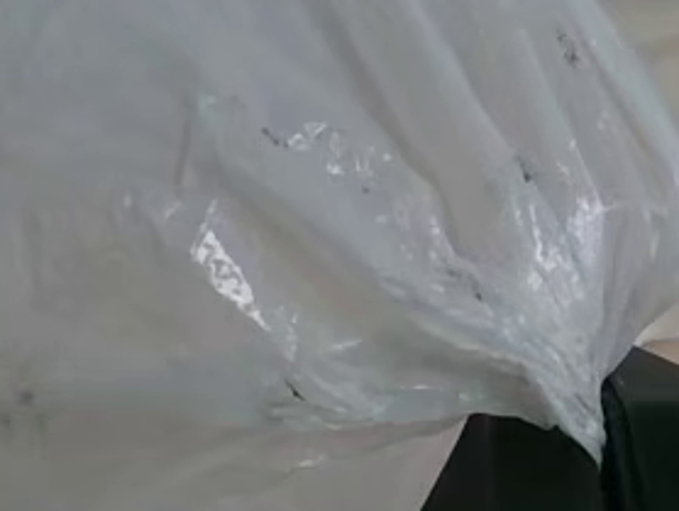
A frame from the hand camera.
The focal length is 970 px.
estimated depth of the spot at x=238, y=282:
9.3 cm
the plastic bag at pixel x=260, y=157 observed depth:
9.6 cm
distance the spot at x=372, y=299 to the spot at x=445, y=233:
0.9 cm
